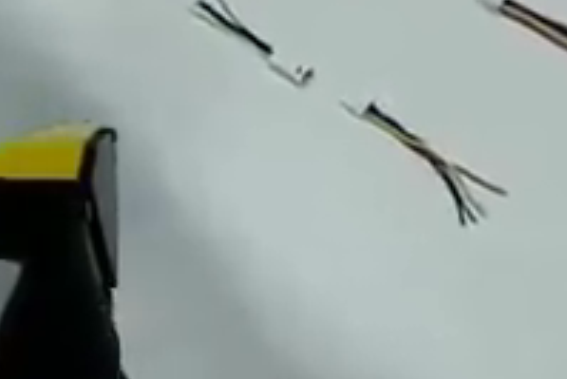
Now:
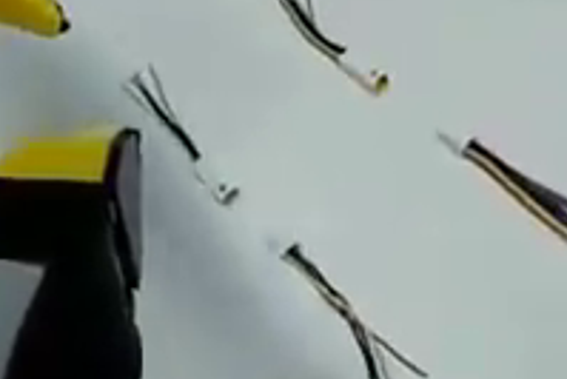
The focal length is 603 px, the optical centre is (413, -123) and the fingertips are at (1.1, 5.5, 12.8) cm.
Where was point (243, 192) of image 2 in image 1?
[316, 71]
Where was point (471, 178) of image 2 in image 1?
[508, 28]
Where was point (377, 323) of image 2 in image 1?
[455, 156]
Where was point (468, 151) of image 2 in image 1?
[504, 7]
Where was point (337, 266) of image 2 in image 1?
[408, 115]
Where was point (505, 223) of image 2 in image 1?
[543, 60]
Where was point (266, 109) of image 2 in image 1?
[324, 4]
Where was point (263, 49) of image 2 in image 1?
out of view
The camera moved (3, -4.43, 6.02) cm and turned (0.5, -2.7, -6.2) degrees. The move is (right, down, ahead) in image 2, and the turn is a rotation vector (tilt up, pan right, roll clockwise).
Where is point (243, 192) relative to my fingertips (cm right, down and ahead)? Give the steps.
In image 1: (316, 71)
Lens distortion: too large to triangulate
Depth: about 23.6 cm
Right of the camera: about -7.6 cm
Down from the camera: about 14.1 cm
Offset = (right, down, depth) - fingertips = (-7.6, 14.1, 23.6) - (1.1, 5.5, 12.8) = (-8.7, 8.6, 10.8) cm
Between the fingers? no
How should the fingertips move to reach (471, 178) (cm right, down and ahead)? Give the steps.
In image 1: (508, 28)
Lens distortion: too large to triangulate
Depth: about 23.9 cm
Right of the camera: about 2.5 cm
Down from the camera: about 13.1 cm
Offset = (right, down, depth) - fingertips = (2.5, 13.1, 23.9) - (1.1, 5.5, 12.8) = (1.4, 7.6, 11.1) cm
Between the fingers? no
